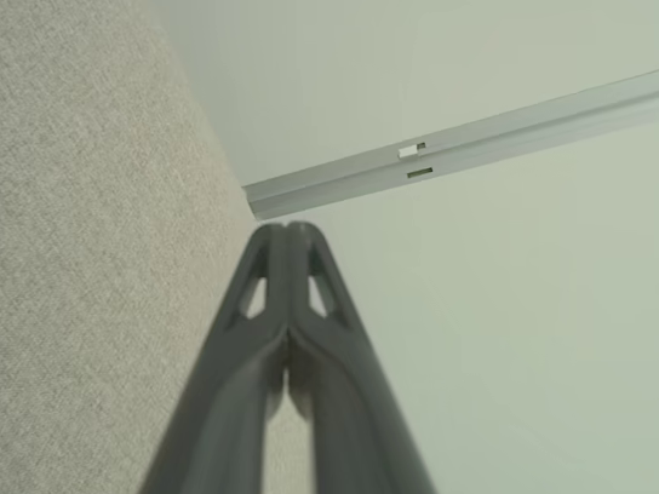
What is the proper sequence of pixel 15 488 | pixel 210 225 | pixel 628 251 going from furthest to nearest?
pixel 628 251 > pixel 210 225 > pixel 15 488

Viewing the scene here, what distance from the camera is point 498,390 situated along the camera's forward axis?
102.0 cm

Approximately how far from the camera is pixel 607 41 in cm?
66.8

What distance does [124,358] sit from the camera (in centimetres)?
23.6

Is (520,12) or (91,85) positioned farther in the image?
(520,12)

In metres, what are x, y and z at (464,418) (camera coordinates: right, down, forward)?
(0.231, 0.295, 1.071)

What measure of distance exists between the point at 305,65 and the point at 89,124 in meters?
0.500

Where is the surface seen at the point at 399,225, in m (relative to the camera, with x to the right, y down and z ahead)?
(0.098, -0.031, 0.859)

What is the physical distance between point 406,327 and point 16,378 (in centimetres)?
82.2

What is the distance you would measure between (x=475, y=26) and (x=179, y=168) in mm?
465

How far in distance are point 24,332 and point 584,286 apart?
83.2 centimetres

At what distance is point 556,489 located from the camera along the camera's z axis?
1.172 m

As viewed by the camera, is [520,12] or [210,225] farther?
[520,12]

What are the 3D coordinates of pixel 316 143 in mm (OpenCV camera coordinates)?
(-17, -140, 794)

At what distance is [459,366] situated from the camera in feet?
3.254

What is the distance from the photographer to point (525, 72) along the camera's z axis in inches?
27.54

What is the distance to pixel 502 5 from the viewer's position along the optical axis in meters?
0.653

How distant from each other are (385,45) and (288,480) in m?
0.506

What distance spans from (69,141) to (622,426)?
1.061 meters

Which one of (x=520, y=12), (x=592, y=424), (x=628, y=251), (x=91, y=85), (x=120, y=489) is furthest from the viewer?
(x=592, y=424)

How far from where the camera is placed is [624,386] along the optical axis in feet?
3.246

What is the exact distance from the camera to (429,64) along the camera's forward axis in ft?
2.326
